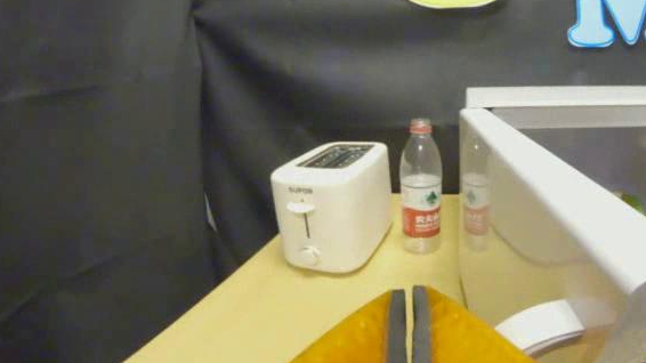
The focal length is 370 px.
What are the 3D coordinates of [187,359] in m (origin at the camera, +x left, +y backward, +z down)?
(0.179, -0.383, 0.253)

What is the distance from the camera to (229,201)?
3.357 feet

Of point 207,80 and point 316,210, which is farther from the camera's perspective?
point 207,80

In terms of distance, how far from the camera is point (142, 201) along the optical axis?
2.474ft

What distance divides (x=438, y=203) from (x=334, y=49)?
0.47 metres

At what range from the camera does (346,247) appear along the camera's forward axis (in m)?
0.53

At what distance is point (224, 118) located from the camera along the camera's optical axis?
905 millimetres

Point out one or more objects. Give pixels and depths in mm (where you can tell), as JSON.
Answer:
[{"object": "water bottle", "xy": [421, 188]}, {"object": "white toaster", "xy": [332, 207], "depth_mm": 507}, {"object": "food", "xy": [630, 202]}]

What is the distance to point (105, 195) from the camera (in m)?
0.67

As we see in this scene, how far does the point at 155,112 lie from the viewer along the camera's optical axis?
0.77 metres

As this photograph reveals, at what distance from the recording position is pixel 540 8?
24.19 inches

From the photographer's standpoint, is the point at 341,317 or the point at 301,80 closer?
the point at 341,317

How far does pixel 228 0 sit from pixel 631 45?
3.317 ft

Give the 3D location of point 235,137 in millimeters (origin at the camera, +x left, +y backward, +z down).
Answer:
(230, -926, -122)

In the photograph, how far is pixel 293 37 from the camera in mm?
794

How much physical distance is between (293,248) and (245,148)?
462 millimetres

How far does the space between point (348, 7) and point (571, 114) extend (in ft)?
1.93

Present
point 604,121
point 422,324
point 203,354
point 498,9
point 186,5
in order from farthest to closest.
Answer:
point 186,5 > point 498,9 > point 203,354 > point 604,121 > point 422,324
